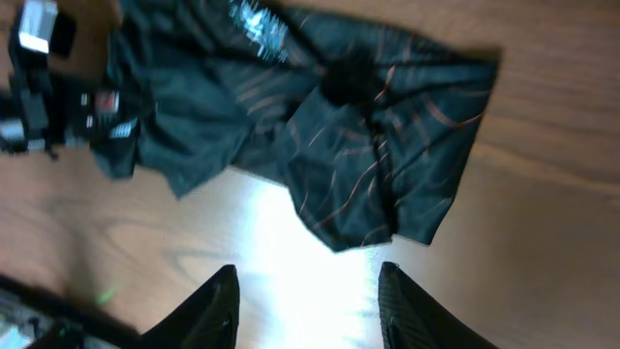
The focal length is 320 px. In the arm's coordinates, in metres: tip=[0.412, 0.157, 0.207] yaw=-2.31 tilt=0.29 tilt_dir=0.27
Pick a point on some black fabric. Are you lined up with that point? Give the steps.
Black fabric: at (345, 117)
Where the gripper would land: (362, 154)
Gap right in the picture: about -0.017 m
Gap up in the picture: about 0.032 m
Picture right, in the arm's axes = (cos(yaw), sin(yaw)) = (cos(-2.31), sin(-2.31)) = (-0.674, -0.739)
Picture up, in the arm's axes = (-sin(yaw), cos(yaw)) = (0.739, -0.674)
Move = gap right * picture right + gap up * picture up = -0.017 * (-0.674, -0.739) + 0.032 * (0.739, -0.674) = (0.035, -0.009) m
Target = tip + move = (0.412, 0.157) + (0.035, -0.009) = (0.447, 0.148) m
Length of the move = sqrt(0.035^2 + (-0.009)^2) = 0.036 m
Lined up (within 0.02 m)? 0.036 >= 0.02, so no
